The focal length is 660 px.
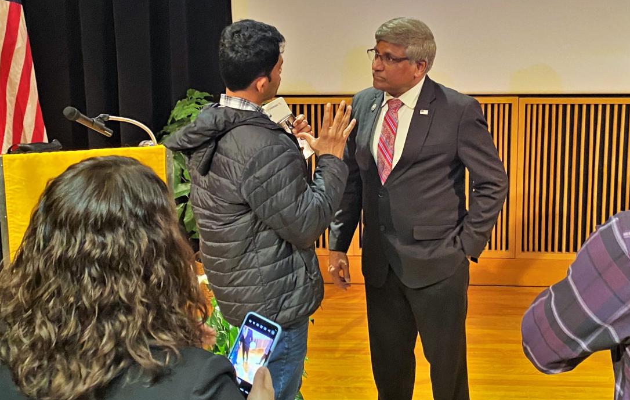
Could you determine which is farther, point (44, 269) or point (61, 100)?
point (61, 100)

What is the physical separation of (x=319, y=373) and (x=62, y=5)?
2800 millimetres

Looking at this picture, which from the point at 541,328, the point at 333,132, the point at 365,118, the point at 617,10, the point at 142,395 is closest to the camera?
the point at 142,395

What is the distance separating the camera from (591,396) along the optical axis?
2.71 meters

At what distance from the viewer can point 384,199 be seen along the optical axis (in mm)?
2254

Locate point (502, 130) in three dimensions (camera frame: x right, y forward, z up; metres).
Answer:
(1.13, 3.99, 0.42)

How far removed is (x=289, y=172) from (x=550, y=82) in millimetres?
2613

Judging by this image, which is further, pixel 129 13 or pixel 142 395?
pixel 129 13

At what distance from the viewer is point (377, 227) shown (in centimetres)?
230

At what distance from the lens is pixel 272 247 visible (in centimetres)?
186

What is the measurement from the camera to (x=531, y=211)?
160 inches

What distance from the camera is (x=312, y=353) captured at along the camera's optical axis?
3.24m

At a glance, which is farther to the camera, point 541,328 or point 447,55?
point 447,55

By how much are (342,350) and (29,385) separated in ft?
8.11

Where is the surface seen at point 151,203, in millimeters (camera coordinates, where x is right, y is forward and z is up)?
(-243, 992, -5)

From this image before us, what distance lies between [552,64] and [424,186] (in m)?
2.08

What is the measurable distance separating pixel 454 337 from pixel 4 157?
1.50m

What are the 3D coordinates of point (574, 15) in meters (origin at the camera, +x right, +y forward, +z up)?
(1.48, 3.76, 1.06)

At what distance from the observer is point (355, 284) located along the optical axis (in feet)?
14.0

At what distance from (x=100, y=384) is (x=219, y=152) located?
1010mm

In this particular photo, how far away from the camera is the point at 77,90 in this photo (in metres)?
4.33

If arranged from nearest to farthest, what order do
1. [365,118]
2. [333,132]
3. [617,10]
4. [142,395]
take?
[142,395]
[333,132]
[365,118]
[617,10]

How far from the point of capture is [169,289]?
0.99 meters
